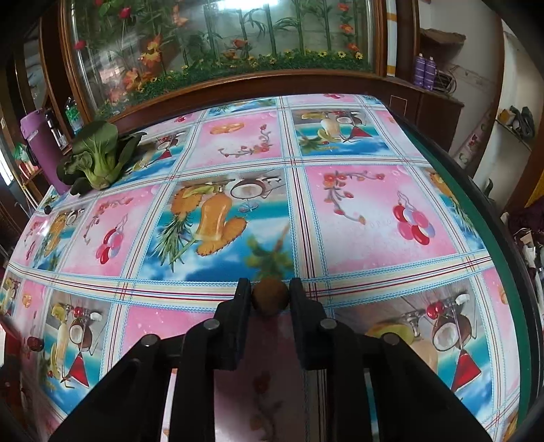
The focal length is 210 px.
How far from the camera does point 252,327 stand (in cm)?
11.4

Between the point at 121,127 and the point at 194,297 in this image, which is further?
the point at 121,127

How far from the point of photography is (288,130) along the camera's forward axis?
266 millimetres

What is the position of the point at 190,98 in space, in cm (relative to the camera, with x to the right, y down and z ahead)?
(-40.0, -67.1, 85.7)

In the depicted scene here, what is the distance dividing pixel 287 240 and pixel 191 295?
0.08 meters

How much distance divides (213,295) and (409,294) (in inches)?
5.20

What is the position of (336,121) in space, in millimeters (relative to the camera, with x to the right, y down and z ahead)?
(98, -159, 268)

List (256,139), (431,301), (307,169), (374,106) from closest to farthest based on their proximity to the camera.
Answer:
(431,301), (307,169), (256,139), (374,106)

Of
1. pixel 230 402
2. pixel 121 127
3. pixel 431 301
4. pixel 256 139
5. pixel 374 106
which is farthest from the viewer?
pixel 121 127

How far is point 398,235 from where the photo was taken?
0.475 ft

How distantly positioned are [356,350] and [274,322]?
0.06 metres

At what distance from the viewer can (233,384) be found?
9.2 centimetres

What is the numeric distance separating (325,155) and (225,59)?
3.374 ft

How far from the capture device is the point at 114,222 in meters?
0.19

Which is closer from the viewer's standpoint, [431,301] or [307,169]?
[431,301]

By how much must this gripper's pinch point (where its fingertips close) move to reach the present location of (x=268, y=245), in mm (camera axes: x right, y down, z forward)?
(-2, -25, 23)

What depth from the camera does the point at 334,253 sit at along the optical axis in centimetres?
14.2

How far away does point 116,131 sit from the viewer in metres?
0.23

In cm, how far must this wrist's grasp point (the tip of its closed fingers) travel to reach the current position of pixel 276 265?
1.7

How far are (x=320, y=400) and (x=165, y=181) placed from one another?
257mm

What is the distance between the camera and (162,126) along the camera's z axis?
34.1 cm

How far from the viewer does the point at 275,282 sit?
11.2cm

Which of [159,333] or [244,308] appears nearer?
[244,308]

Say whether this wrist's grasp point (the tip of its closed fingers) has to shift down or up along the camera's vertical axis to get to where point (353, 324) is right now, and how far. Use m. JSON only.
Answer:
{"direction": "down", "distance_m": 0.019}

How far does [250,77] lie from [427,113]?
0.98 metres

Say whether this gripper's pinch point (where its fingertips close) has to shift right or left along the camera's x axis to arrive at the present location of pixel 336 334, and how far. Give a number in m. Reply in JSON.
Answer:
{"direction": "right", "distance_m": 0.023}

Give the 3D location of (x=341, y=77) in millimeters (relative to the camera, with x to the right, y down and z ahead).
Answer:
(369, -779, 815)
